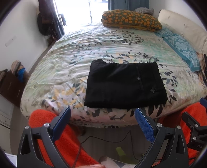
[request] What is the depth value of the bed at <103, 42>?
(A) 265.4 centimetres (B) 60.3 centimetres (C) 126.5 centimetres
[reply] B
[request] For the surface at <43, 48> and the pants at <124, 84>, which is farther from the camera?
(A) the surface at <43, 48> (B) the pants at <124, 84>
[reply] A
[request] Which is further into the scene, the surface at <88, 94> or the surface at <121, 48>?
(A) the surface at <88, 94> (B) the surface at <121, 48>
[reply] B
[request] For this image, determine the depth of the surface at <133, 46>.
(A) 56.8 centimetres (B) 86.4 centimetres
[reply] A
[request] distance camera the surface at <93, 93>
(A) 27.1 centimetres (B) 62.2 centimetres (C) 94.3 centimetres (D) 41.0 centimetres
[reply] A
